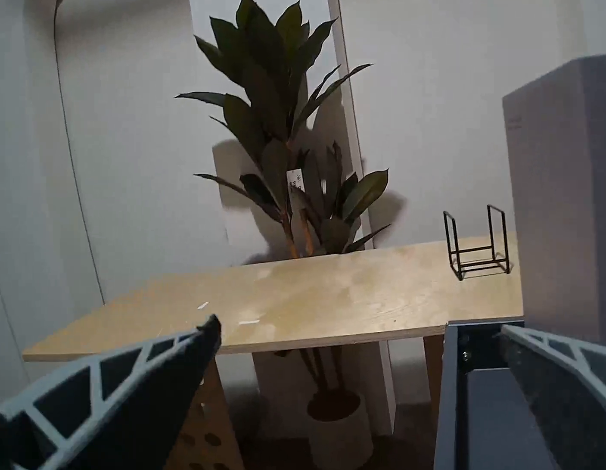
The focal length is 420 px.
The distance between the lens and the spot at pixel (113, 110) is 180 centimeters.
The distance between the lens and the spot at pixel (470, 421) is 34 centimeters.
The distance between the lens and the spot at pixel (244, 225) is 153 centimeters.
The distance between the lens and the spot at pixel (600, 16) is 108 centimeters.
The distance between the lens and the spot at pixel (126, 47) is 172 centimeters.
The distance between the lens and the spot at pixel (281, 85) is 119 centimeters.
